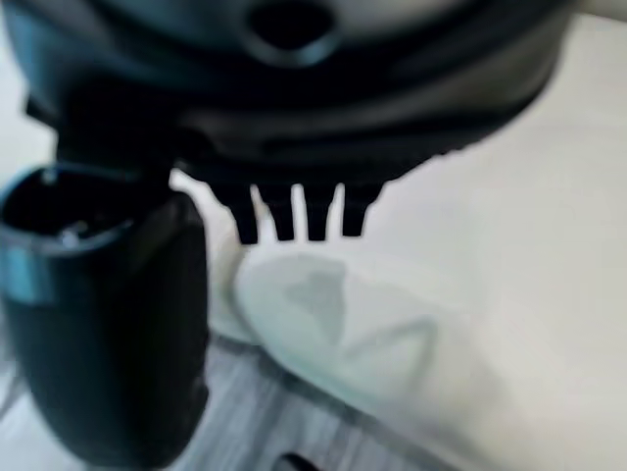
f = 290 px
- the point at (302, 153) distance from viewpoint: 6 cm
- the point at (177, 218) depth: 7 cm
- depth at the point at (420, 163): 7 cm
- 3D distance between the point at (451, 250) and the point at (177, 218): 20 cm
- the point at (494, 287) distance from viewpoint: 20 cm
